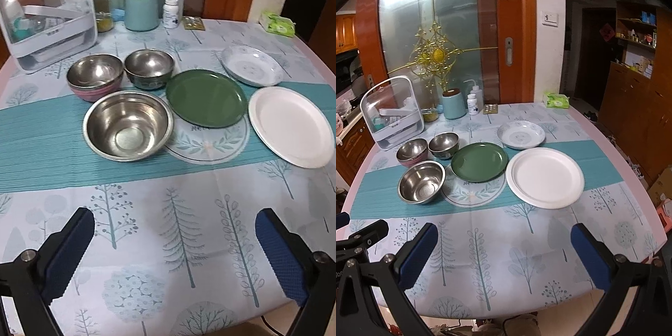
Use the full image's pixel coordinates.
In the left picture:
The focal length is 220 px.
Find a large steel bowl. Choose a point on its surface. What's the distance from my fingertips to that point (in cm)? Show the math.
Where the fingertips would meet: at (172, 209), depth ≈ 13.1 cm
Large steel bowl: at (129, 124), depth ≈ 40.4 cm
Forward = object depth - fingertip depth = 40.4 - 13.1 = 27.3 cm
Right of the fingertips ≈ -8.2 cm
Down from the fingertips ≈ -8.5 cm
Distance = √(forward² + right² + down²) = √(27.3² + (-8.2)² + (-8.5)²) = 29.7 cm
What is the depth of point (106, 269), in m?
0.270
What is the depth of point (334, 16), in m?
1.374
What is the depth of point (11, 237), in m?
0.272
